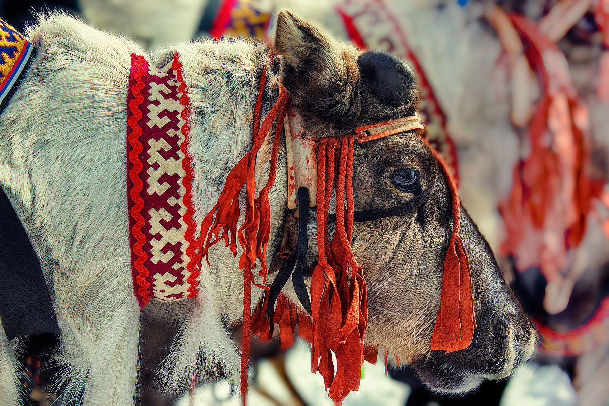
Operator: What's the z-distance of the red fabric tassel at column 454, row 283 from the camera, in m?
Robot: Approximately 0.501 m.
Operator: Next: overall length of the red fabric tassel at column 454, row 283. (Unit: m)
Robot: Approximately 0.250 m.
